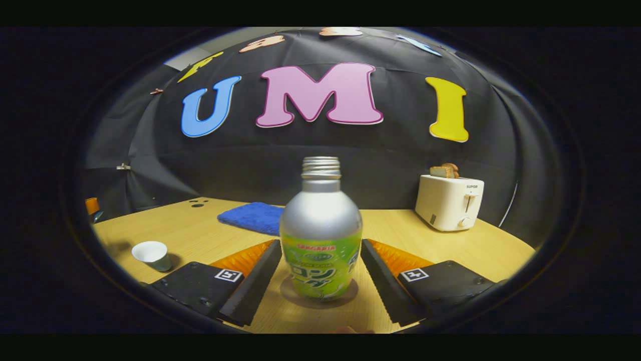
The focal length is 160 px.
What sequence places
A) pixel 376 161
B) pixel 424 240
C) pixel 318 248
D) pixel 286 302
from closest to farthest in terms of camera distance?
pixel 318 248
pixel 286 302
pixel 424 240
pixel 376 161

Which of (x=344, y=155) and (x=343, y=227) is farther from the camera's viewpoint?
(x=344, y=155)

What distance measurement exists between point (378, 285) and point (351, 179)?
41.0 centimetres

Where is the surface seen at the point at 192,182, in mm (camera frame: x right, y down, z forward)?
(-552, -10, 518)

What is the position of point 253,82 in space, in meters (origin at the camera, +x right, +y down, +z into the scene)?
(-0.236, -0.403, 0.406)

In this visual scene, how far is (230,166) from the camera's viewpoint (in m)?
0.501

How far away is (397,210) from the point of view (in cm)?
49.8

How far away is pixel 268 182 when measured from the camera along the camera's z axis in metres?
0.511

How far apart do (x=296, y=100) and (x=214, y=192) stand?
1.657 feet

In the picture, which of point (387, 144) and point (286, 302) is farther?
point (387, 144)

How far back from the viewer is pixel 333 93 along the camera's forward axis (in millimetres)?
398

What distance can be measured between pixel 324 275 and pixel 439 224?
0.344 meters

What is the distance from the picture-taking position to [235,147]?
47.8cm

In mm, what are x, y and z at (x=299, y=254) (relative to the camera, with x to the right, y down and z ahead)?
(-17, 62, 112)

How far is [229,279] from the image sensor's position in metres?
0.062

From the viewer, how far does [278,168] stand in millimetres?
491

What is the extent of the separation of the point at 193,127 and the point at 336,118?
21.41 inches

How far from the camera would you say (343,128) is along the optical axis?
0.429 meters

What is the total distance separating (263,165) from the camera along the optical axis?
0.492 metres

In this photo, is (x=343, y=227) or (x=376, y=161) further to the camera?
(x=376, y=161)

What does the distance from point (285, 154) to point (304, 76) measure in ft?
0.981

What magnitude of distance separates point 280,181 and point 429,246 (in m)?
0.466

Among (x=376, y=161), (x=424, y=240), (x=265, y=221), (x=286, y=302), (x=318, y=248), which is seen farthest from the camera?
(x=376, y=161)
